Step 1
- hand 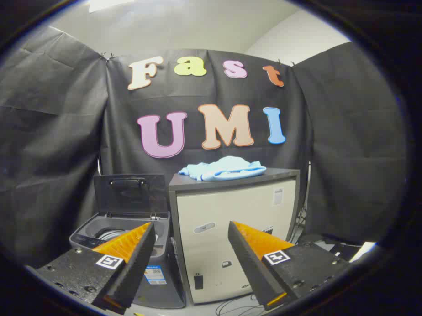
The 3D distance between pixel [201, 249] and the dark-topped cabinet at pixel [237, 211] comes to 16.7cm.
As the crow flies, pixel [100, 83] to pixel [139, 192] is 85.8cm.
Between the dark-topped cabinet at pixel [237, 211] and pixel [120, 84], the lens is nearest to the dark-topped cabinet at pixel [237, 211].
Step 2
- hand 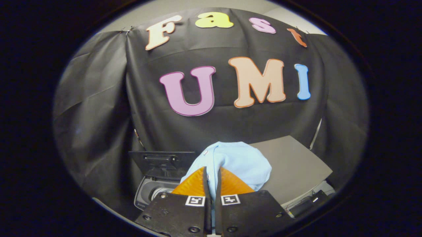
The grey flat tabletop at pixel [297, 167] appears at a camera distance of 21.7cm.
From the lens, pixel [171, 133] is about 65.1cm away.
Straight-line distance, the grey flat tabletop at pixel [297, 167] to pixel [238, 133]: 43.6cm.
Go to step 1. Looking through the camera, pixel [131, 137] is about 81.9cm away.
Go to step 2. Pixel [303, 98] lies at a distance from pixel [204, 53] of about 69.5cm.
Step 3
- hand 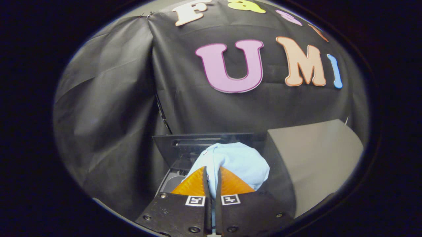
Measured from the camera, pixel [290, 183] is 12.3cm away.
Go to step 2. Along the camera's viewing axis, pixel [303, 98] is 51.6cm out.
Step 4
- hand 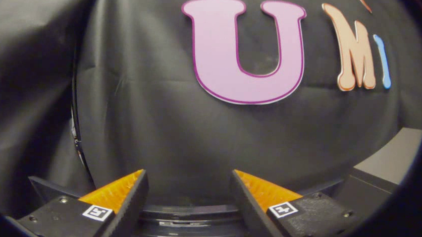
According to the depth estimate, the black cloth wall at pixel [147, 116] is 34.7cm from the camera.
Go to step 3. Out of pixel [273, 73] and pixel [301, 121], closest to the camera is pixel [273, 73].
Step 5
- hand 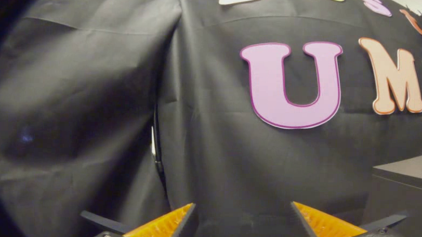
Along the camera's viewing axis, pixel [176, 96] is 46.0cm out.
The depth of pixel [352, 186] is 37.0cm.
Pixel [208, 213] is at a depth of 46.5cm.
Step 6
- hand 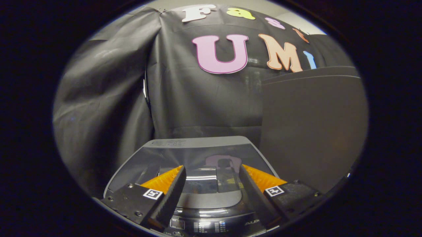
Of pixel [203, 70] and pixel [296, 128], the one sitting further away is pixel [203, 70].
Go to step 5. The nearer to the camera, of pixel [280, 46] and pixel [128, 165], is pixel [128, 165].
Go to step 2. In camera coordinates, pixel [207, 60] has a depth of 45.7cm.
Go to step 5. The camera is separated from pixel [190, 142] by 46.5cm.
